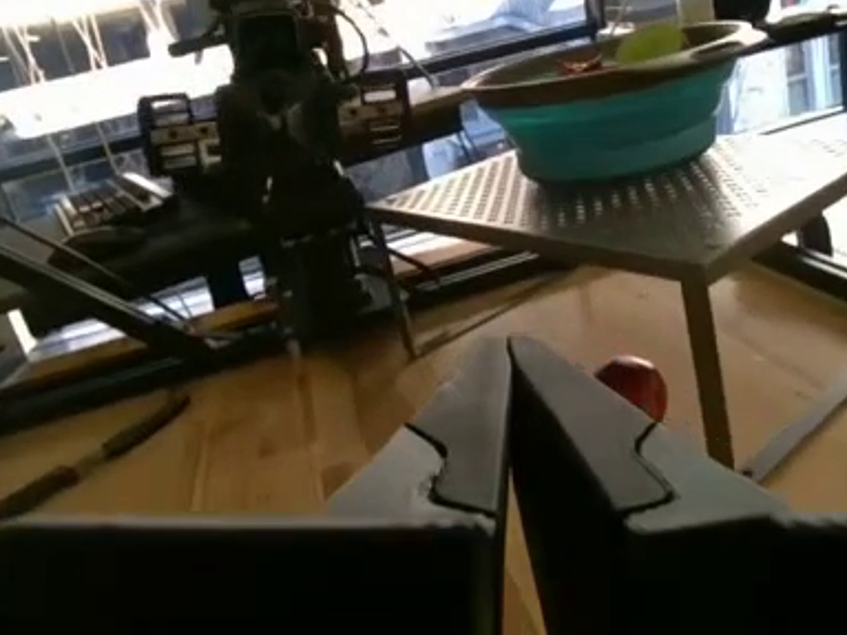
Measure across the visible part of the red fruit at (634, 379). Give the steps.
Physical span ≈ 4.0 cm
Edge pixels: (611, 362), (667, 402)
Span in the image = √((667 − 611)² + (402 − 362)²) = 69 px
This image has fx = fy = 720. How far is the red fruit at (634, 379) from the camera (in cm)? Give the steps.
Distance = focal length × physical span / span in the image = 720 × 4.0 / 69 = 41.7 cm
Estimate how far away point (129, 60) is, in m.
3.231
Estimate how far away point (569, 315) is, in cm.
63.3
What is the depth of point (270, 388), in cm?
61.9
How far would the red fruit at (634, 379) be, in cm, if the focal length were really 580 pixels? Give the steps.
Distance = focal length × physical span / span in the image = 580 × 4.0 / 69 = 33.6 cm
